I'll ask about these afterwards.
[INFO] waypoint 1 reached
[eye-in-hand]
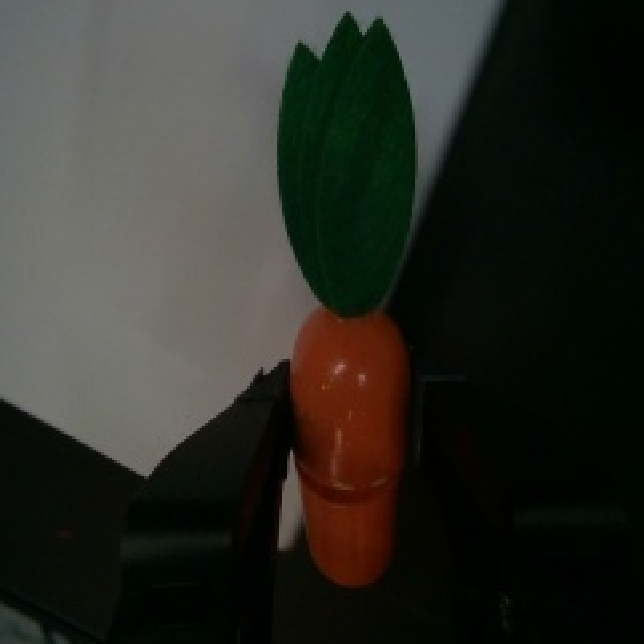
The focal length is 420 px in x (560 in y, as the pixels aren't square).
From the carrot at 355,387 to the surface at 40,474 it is 17 cm.
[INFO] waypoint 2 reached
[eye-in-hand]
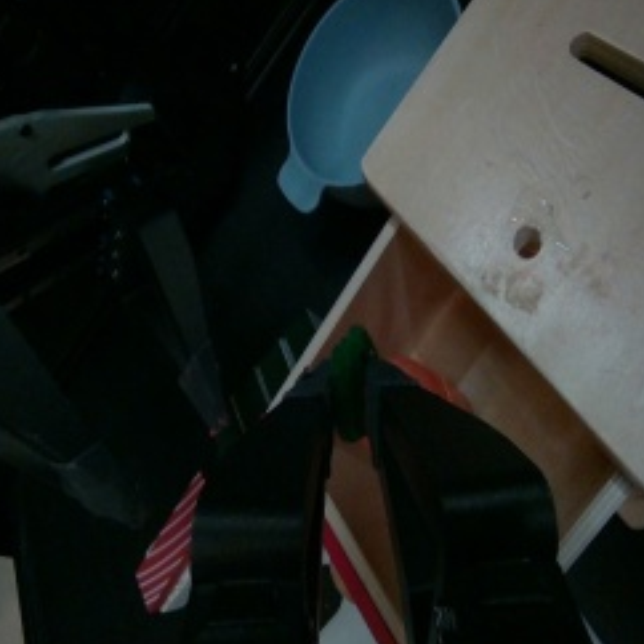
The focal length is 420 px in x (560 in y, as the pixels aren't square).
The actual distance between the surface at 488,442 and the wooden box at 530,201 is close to 9 cm.
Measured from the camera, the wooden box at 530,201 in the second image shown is 15 cm away.
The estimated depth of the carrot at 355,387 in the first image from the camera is 10 cm.
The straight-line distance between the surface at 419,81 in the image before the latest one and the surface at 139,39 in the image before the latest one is 10 cm.
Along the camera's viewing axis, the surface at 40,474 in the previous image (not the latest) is 19 cm out.
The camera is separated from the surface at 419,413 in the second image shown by 10 cm.
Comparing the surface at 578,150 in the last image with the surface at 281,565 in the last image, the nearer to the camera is the surface at 281,565 in the last image.
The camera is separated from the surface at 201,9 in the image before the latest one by 14 cm.
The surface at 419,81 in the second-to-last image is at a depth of 13 cm.
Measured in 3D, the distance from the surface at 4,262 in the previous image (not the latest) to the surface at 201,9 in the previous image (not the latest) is 12 cm.
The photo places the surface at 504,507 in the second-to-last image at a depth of 7 cm.
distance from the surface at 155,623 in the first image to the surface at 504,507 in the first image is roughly 6 cm
